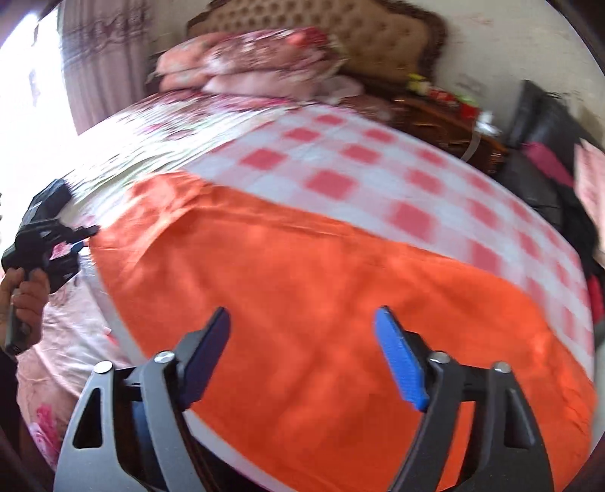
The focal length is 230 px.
Question: Say whether pixel column 457, row 176 is located less than 0.8m from the camera that shot this.
Answer: Yes

Question: I'm wondering how far pixel column 260, row 328 is from pixel column 452, row 298.
Answer: 0.168m

Question: Please tell me the depth of pixel column 452, row 298 as seen from the camera.
Answer: 0.177m

